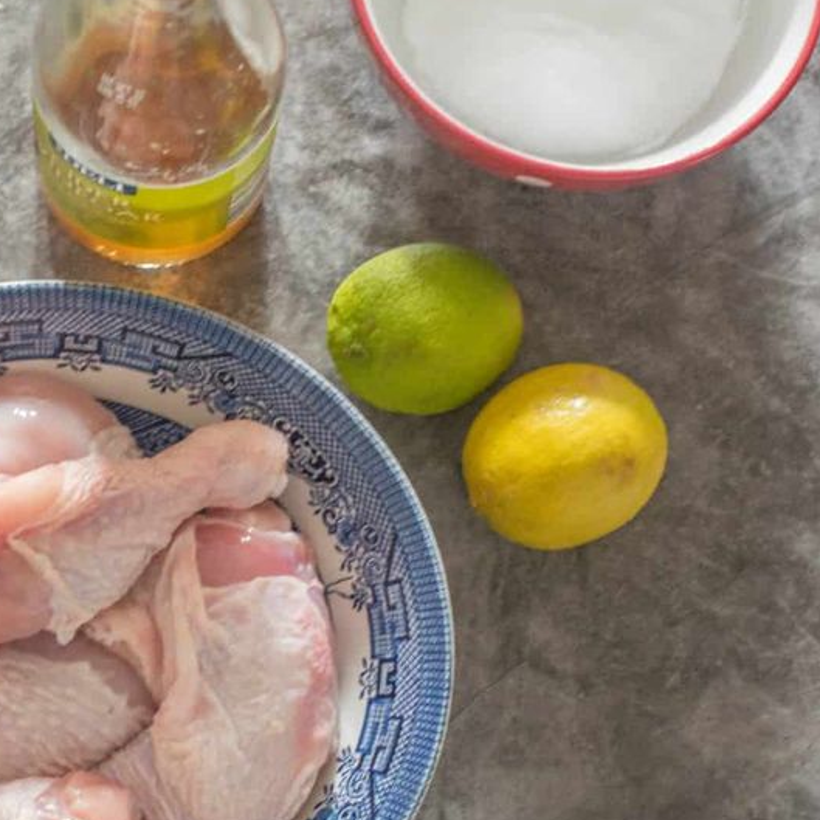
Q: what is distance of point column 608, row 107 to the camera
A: 807 mm
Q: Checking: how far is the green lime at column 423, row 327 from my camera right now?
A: 789 mm
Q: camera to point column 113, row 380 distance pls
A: 798 mm
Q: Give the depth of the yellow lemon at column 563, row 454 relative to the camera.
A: 786 mm
